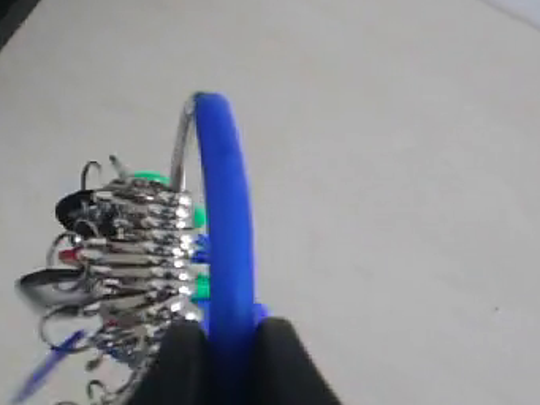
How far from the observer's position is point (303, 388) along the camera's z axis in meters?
0.095

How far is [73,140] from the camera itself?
1.289ft

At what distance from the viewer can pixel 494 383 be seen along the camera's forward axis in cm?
40.0

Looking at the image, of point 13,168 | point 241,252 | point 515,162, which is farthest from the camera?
point 515,162

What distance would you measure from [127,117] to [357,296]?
150 mm

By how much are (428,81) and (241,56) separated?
0.359ft

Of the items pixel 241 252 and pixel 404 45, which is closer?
pixel 241 252

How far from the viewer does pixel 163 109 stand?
410 mm

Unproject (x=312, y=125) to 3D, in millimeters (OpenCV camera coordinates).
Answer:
(23, -42, 426)

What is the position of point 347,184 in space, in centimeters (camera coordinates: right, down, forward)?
(4.1, -1.0, 41.9)

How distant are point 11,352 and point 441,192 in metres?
0.235

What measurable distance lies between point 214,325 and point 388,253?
31.2 centimetres

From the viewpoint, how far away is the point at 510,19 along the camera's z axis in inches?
18.86

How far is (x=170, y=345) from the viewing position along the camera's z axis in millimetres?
107

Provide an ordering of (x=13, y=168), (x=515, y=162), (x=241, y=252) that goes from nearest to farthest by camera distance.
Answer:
1. (x=241, y=252)
2. (x=13, y=168)
3. (x=515, y=162)

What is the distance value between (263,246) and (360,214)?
0.184ft

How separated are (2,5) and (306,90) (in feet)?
0.546

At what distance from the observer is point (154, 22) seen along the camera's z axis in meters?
0.426

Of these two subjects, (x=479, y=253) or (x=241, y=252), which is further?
(x=479, y=253)

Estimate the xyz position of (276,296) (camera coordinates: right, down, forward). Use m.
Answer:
(0.003, 0.047, 0.390)

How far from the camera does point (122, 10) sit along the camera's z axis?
424 millimetres

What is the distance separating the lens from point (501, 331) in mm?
410

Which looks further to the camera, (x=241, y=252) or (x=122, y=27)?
(x=122, y=27)
